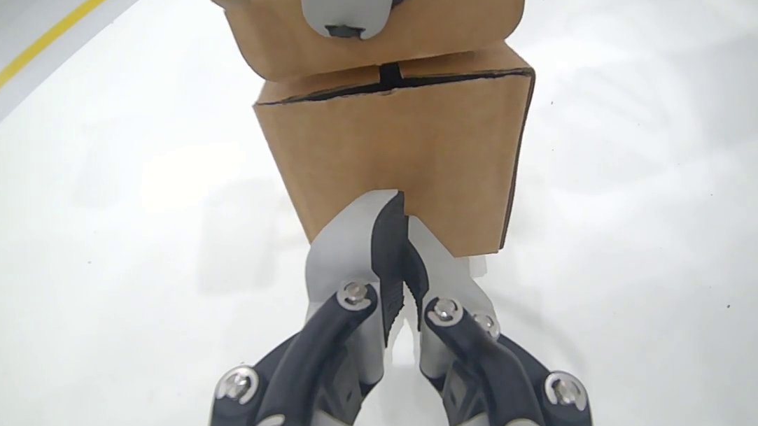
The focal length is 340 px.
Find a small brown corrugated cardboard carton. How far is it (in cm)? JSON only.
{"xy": [418, 109], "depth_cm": 10.8}
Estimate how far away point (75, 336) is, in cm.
16.8
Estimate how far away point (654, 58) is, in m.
0.24
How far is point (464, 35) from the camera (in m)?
0.10
